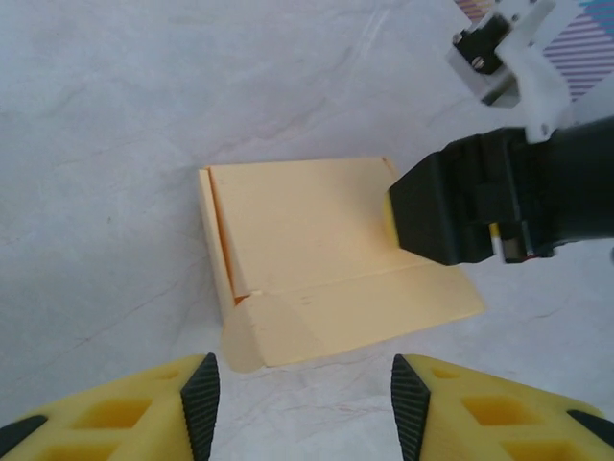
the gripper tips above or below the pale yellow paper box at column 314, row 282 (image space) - below
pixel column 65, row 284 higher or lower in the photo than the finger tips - higher
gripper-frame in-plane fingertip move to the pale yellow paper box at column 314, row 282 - 1 cm to the right, 5 cm down
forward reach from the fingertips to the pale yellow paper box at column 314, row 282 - 11 cm
